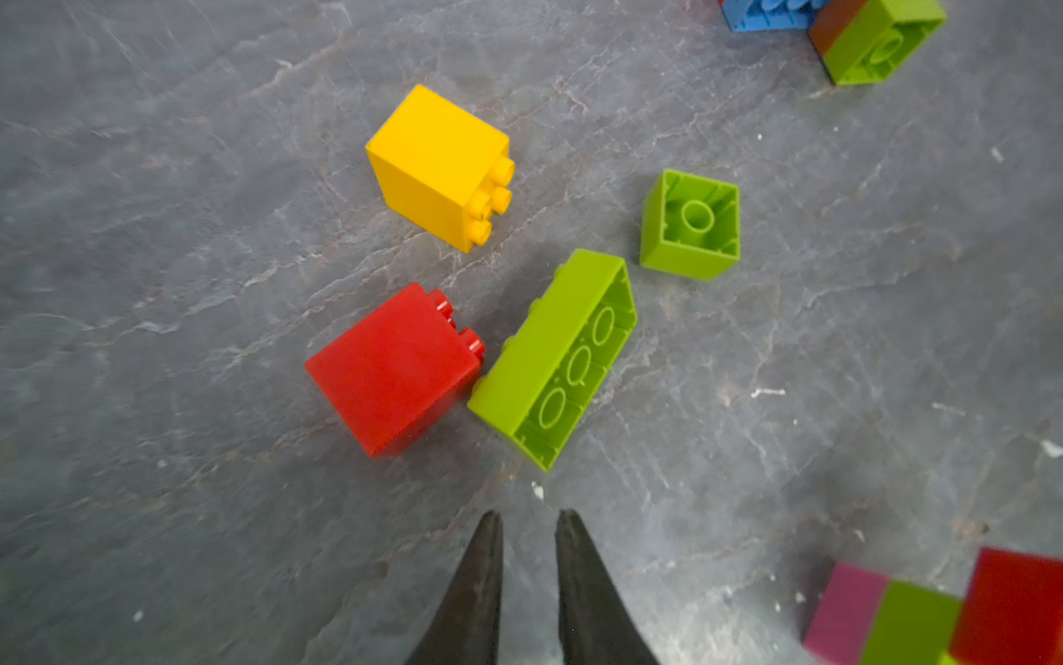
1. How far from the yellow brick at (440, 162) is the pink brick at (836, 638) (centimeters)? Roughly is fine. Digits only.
20
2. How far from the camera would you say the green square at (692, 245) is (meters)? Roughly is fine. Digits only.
0.15
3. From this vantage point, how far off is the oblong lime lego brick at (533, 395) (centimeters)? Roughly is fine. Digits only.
11
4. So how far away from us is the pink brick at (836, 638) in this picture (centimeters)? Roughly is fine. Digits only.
12
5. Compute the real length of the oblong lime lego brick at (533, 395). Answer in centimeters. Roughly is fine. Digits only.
6
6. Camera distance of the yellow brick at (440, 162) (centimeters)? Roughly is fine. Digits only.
13
